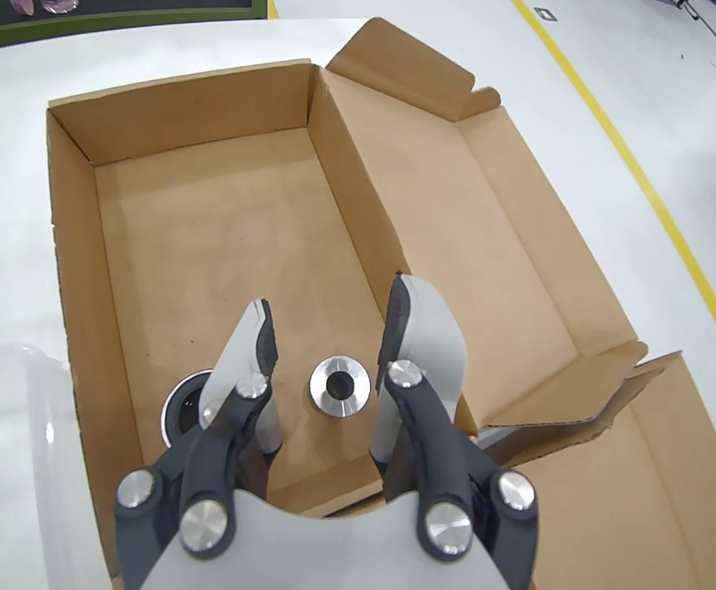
The image puts the silver sleeve @ (338,386) at a depth of eight inches.
The spot at pixel (481,434) sits eight inches from the camera.
Going straight from the spot at pixel (579,181) to the spot at pixel (459,410) covers fifty-eight inches.
Depth comparison of the spot at pixel (575,85) and the spot at pixel (171,219): the farther is the spot at pixel (575,85).
The spot at pixel (240,217) sits eleven inches from the camera.
The spot at pixel (16,181) lies at a distance from the silver sleeve @ (338,386) of about thirteen inches.
